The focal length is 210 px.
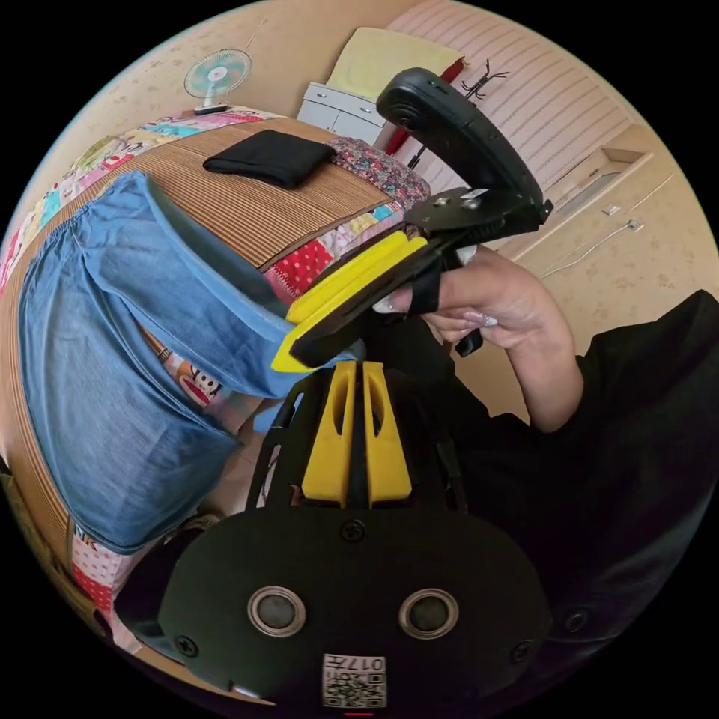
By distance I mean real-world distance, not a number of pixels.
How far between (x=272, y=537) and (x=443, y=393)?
11.43 inches

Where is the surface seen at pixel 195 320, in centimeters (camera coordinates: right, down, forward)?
(-21.2, -6.1, 21.4)

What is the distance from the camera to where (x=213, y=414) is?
237 millimetres

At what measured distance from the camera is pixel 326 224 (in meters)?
0.370

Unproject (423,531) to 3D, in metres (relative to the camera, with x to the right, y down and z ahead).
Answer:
(0.016, 0.044, 0.045)

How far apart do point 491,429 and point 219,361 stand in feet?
1.213

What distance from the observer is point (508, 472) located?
0.173 meters

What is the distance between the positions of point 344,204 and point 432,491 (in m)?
0.588

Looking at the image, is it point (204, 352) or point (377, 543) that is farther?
point (204, 352)

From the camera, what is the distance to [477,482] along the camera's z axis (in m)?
0.181

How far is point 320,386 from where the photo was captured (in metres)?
0.103

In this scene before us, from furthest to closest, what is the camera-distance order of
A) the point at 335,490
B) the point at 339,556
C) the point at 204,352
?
the point at 204,352
the point at 335,490
the point at 339,556

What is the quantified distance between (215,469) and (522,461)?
0.592 m

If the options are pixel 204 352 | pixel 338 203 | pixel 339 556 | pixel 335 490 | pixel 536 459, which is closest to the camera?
pixel 339 556

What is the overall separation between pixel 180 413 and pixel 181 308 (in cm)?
13.3

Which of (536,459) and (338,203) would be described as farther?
(338,203)

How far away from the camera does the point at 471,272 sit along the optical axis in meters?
0.098

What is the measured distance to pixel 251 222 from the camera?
0.300 metres

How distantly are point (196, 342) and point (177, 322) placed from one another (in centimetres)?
4.0

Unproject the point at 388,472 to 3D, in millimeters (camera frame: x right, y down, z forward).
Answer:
(9, 35, 67)

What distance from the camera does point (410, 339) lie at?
330 millimetres

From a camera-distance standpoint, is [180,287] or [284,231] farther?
[284,231]

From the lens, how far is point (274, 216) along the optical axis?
1.067ft
